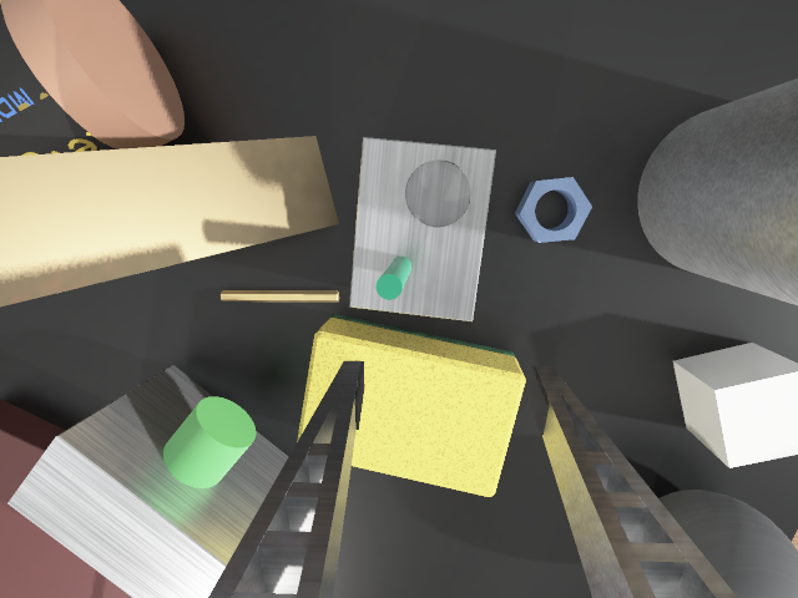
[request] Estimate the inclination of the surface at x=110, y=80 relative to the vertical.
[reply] 0 degrees
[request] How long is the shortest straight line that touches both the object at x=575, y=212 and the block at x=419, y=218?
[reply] 15 mm
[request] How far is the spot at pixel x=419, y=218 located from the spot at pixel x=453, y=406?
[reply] 79 mm
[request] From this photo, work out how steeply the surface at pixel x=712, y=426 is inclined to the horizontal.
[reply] 90 degrees
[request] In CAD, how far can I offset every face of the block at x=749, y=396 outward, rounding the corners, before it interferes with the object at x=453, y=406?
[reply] 72 mm
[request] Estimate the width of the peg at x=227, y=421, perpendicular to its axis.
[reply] 28 mm
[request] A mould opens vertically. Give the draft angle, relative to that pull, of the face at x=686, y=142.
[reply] 1 degree
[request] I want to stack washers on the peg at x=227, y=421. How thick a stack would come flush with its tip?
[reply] 25 mm
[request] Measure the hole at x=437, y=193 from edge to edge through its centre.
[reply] 25 mm
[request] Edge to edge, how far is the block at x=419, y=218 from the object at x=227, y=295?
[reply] 12 mm
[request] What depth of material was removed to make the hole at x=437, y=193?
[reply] 5 mm
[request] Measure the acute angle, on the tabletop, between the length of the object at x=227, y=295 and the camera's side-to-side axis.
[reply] 1 degree
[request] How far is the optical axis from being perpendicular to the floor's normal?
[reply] 77 degrees
